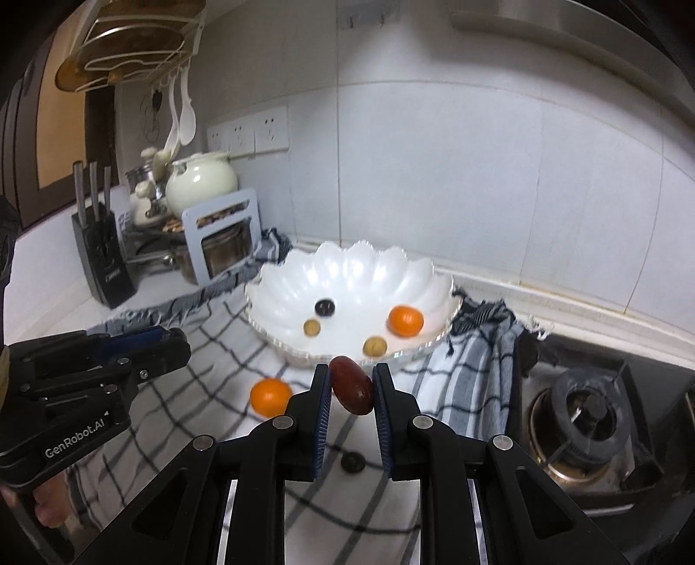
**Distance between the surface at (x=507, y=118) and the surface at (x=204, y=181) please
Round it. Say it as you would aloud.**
Fifty-two centimetres.

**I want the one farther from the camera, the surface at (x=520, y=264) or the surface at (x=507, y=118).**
The surface at (x=520, y=264).

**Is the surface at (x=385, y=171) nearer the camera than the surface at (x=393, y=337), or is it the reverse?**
The surface at (x=393, y=337).

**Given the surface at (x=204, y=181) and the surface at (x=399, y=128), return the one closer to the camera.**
The surface at (x=399, y=128).

